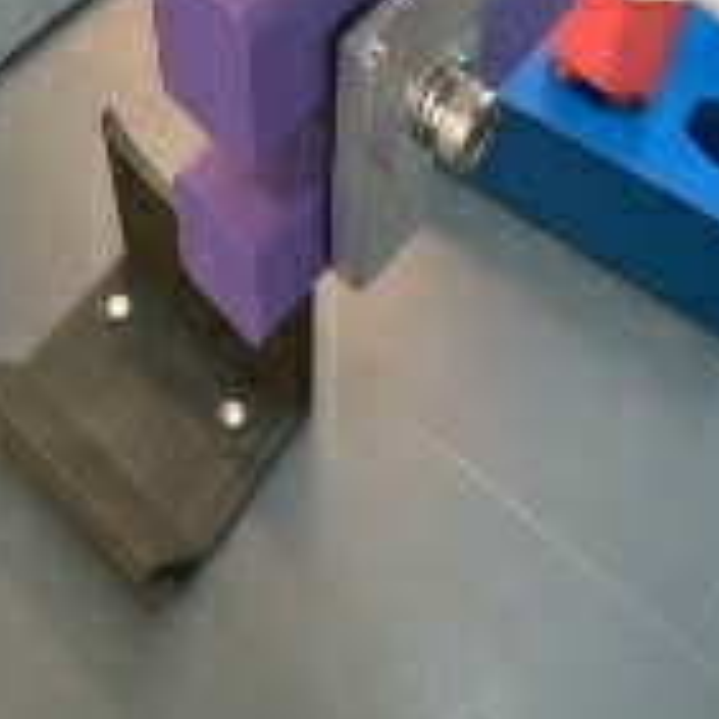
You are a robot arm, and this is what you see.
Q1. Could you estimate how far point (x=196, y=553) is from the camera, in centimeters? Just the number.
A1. 32.8

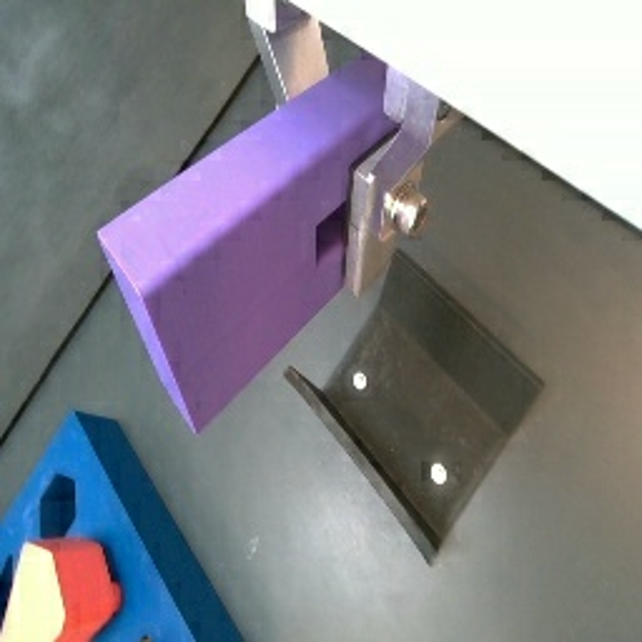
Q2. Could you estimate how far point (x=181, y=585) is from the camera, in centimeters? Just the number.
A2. 28.9

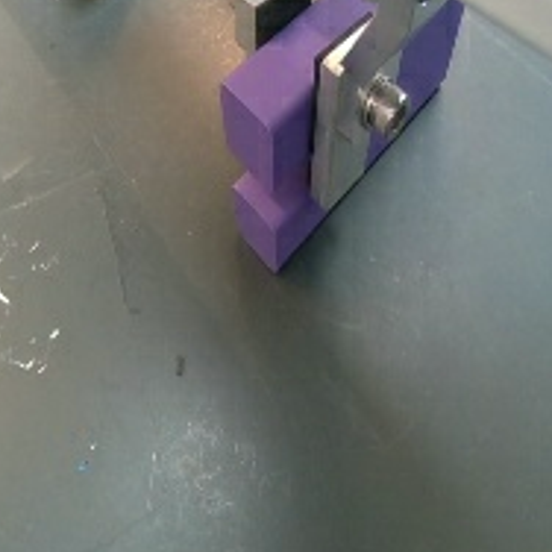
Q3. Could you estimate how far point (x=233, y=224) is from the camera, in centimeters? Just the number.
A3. 16.5

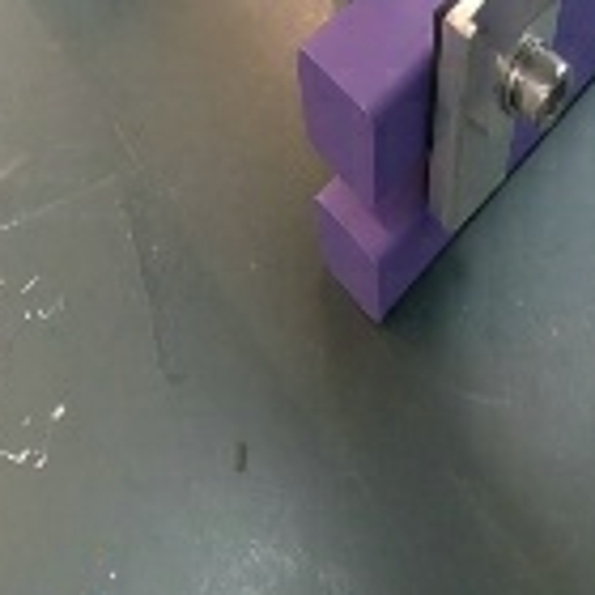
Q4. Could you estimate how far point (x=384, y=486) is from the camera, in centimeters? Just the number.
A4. 14.3

